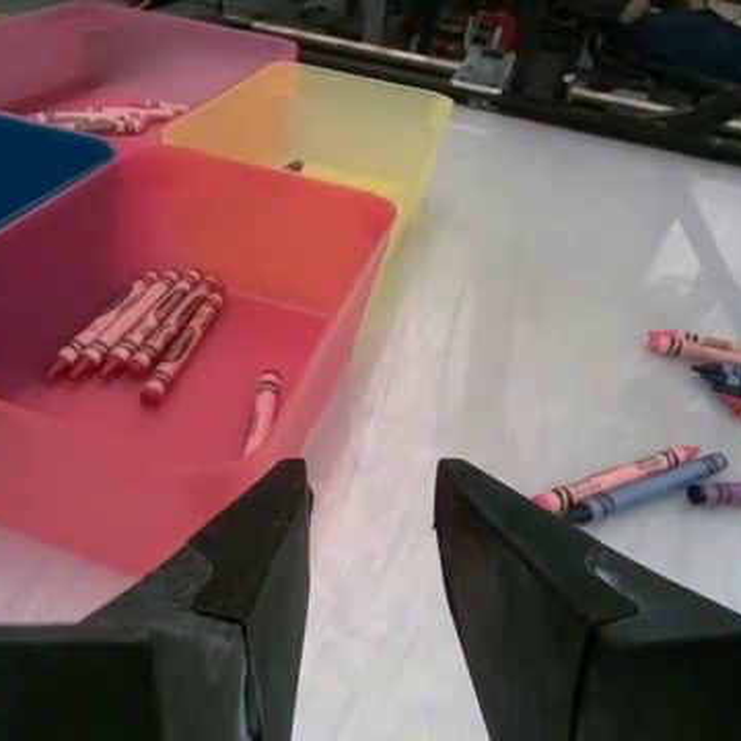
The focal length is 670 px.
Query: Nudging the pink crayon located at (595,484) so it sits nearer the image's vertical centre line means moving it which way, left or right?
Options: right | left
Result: left
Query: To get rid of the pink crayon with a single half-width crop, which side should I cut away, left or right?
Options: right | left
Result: right
